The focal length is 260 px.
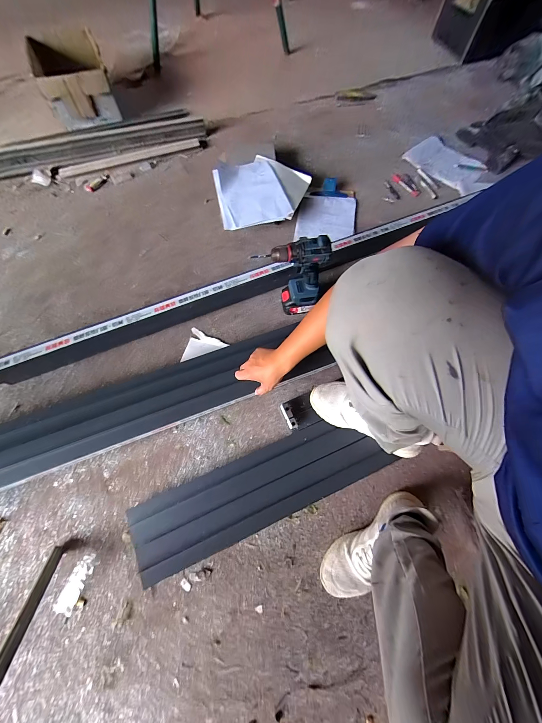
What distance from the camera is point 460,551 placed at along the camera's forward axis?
612 mm

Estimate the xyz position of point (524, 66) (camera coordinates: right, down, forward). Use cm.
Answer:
(105.9, -123.0, 109.5)

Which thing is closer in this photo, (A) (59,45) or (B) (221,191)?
(B) (221,191)

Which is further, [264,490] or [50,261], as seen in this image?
[50,261]

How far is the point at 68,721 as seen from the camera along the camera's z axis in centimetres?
49.6

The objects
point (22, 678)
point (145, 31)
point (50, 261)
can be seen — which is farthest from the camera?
point (145, 31)

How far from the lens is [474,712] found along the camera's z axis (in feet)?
0.778

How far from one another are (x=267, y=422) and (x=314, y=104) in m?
1.495

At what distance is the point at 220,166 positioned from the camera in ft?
3.036

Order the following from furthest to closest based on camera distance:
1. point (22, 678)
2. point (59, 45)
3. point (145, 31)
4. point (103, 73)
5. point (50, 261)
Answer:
point (145, 31)
point (59, 45)
point (103, 73)
point (50, 261)
point (22, 678)

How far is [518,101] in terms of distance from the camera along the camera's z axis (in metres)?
1.150

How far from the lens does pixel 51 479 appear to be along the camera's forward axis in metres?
0.644

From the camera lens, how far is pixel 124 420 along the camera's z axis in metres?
0.625

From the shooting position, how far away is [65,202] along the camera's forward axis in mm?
1017

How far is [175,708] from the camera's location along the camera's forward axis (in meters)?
0.507

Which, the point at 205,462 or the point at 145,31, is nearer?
the point at 205,462

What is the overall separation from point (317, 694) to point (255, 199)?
4.202ft

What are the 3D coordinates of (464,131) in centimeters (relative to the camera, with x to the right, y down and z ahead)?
(88.3, -105.1, 119.6)

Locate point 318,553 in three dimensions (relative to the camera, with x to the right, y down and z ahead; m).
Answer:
(0.110, 0.442, 0.603)

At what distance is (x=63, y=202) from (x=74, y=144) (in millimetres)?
251

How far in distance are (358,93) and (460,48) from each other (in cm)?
76.1

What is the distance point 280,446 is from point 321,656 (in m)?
0.419

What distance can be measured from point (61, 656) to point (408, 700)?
667 millimetres
